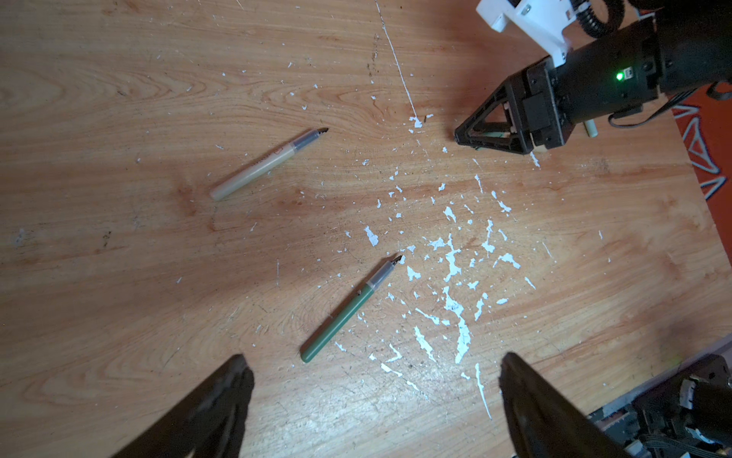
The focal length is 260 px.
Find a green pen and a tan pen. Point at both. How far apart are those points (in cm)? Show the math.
Green pen: pixel (374, 282), depth ≈ 24.2 cm
Tan pen: pixel (273, 159), depth ≈ 23.5 cm
Gap across the image ≈ 14.2 cm
Depth gap = 24.2 - 23.5 = 0.7 cm
Straight-line distance = √(gap across the image² + depth gap²) = √(14.2² + 0.7²) = 14.2 cm
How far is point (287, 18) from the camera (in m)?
0.277
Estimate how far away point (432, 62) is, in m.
0.326
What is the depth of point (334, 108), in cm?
27.4
